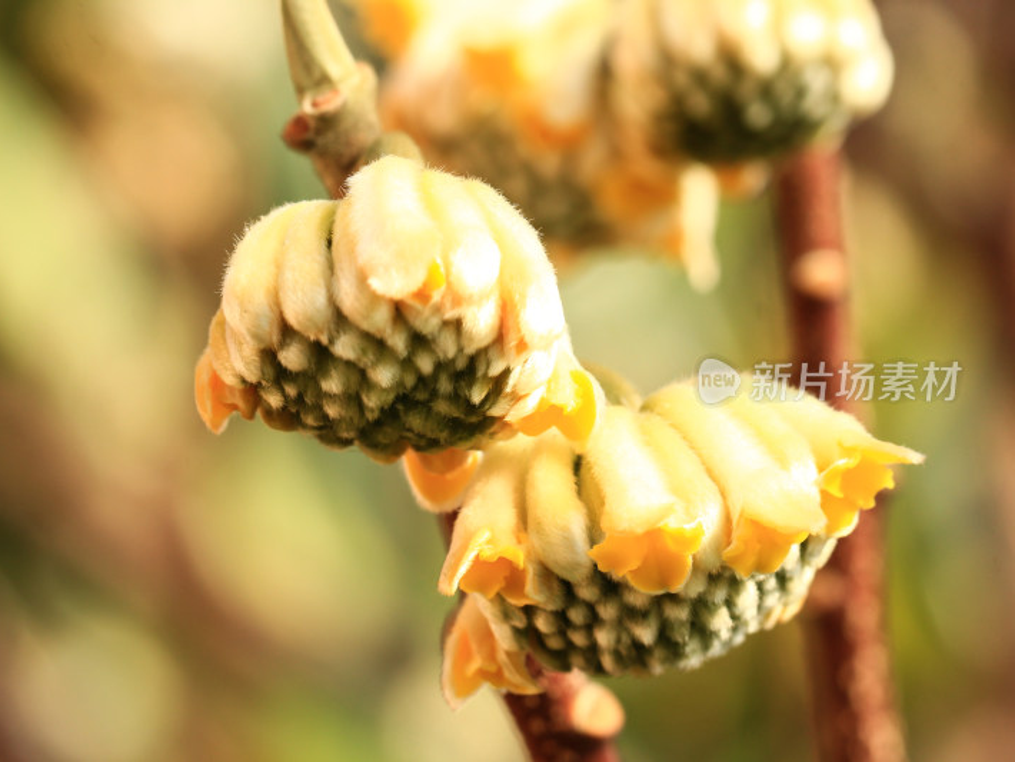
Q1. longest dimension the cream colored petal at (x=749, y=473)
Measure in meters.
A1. around 0.016 meters

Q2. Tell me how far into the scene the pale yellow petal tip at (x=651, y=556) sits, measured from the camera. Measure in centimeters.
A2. around 15.2 centimeters

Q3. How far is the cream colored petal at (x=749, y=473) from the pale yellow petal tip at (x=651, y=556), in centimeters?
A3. around 1.1 centimeters

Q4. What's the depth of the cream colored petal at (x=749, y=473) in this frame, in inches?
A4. around 6.1 inches

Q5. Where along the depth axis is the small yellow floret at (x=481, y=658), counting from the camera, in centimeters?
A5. around 16.5 centimeters

